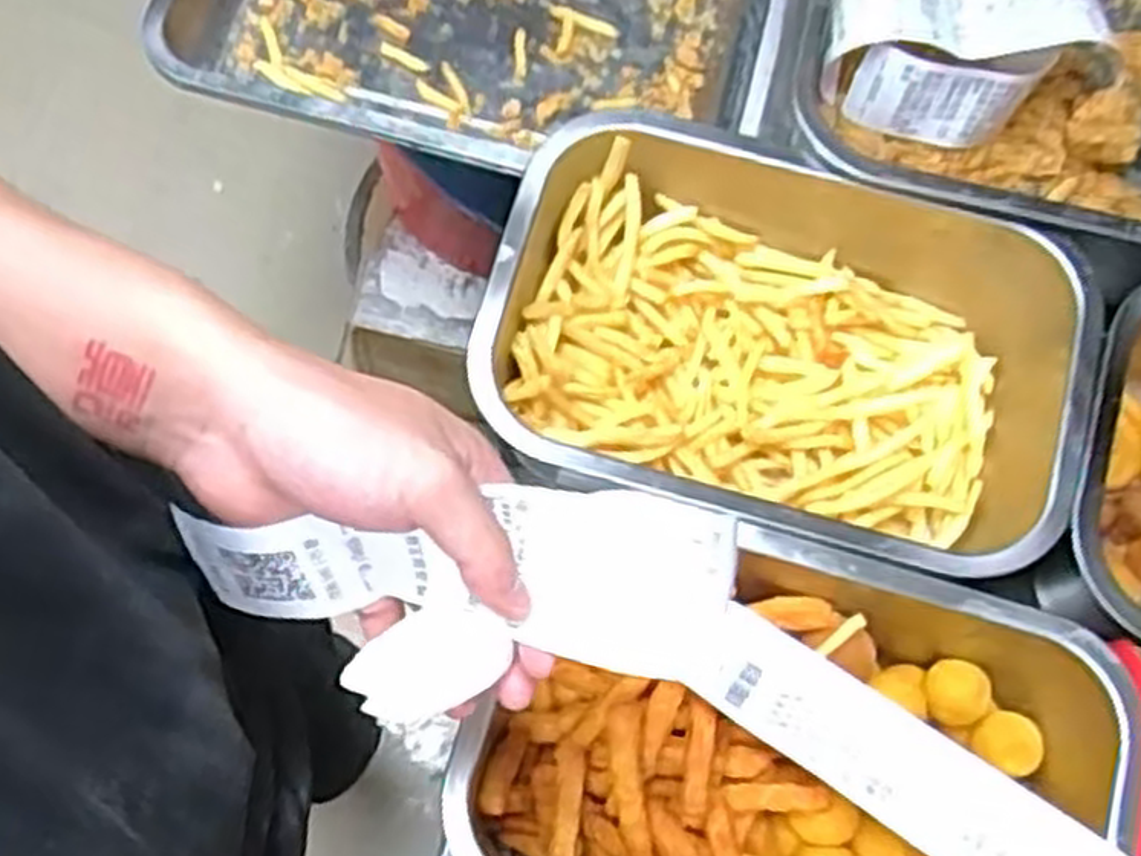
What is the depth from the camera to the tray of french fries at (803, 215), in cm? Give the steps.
Edges: (488, 276), (1089, 442)
Real span parallel to the image plane ≈ 34.7 cm
Span in pixels = √((1089 − 488)² + (442 − 276)²) = 624 px
Focal length ≈ 1100 px
Distance from the camera = focal length × real span ÷ span in pixels = 1100 × 34.7 ÷ 624 = 61.2 cm
